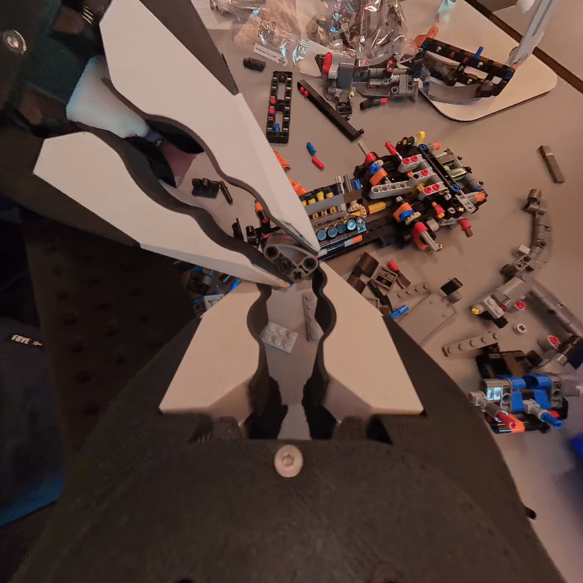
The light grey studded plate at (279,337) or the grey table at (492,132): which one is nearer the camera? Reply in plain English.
The nearer one is the light grey studded plate.
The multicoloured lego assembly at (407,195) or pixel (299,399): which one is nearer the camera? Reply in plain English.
The nearer one is pixel (299,399).
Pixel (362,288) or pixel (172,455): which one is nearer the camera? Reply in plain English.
The nearer one is pixel (172,455).
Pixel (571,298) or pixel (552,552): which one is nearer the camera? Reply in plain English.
The nearer one is pixel (552,552).
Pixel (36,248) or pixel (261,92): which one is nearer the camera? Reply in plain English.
The nearer one is pixel (36,248).
